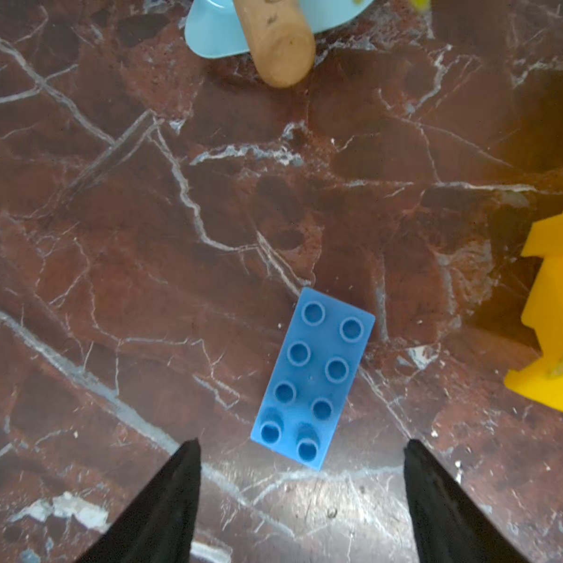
how far away is the blue lego from the camera in this shot
Use inches. Just the number.
Answer:
5.1
